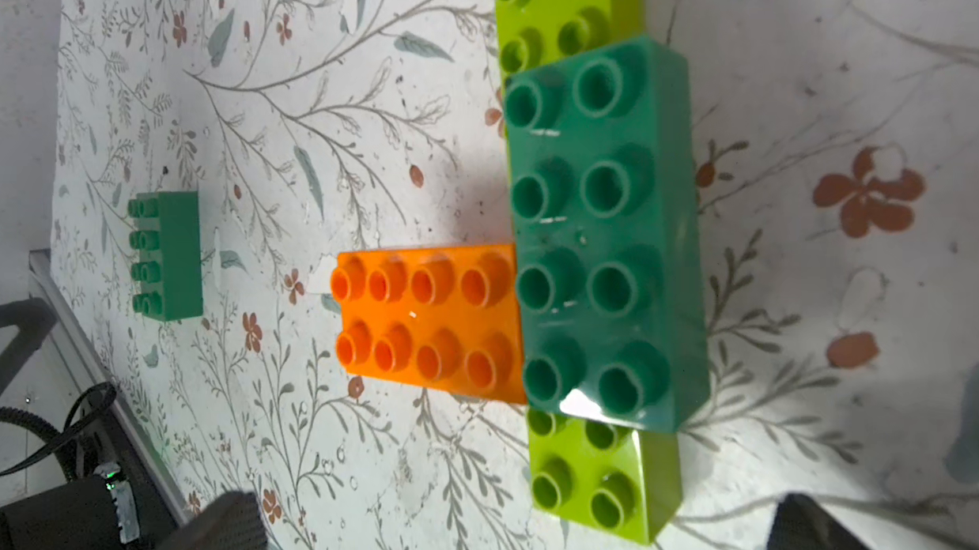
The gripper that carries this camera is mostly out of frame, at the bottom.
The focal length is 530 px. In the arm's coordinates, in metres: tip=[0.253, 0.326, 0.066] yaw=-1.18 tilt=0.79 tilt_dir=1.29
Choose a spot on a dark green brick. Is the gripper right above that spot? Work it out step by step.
Dark green brick: pixel (600, 229)
Where the gripper would land: (600, 470)
Error right in the picture ≈ 0.007 m
Error up in the picture ≈ 0.050 m
Picture right, in the arm's axes = (cos(yaw), sin(yaw)) = (cos(-1.18), sin(-1.18)) = (0.381, -0.925)
Picture up, in the arm's axes = (-sin(yaw), cos(yaw)) = (0.925, 0.381)
Move = error right × picture right + error up × picture up = 0.007 × (0.381, -0.925) + 0.050 × (0.925, 0.381) = (0.049, 0.013) m
Goal = tip + move = (0.253, 0.326) + (0.049, 0.013) = (0.302, 0.339) m
Length of the move = √(0.049² + 0.013²) = 0.051 m
Lined up (within 0.02 m)? 0.051 ≥ 0.02, so no
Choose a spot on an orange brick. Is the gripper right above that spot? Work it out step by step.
Orange brick: pixel (430, 318)
Where the gripper would land: (600, 470)
Error right in the picture ≈ -0.042 m
Error up in the picture ≈ 0.028 m
Picture right, in the arm's axes = (cos(yaw), sin(yaw)) = (cos(-1.18), sin(-1.18)) = (0.381, -0.925)
Picture up, in the arm's axes = (-sin(yaw), cos(yaw)) = (0.925, 0.381)
Move = error right × picture right + error up × picture up = -0.042 × (0.381, -0.925) + 0.028 × (0.925, 0.381) = (0.010, 0.050) m
Goal = tip + move = (0.253, 0.326) + (0.010, 0.050) = (0.263, 0.376) m
Length of the move = √(0.010² + 0.050²) = 0.051 m
Lined up (within 0.02 m)? 0.051 ≥ 0.02, so no
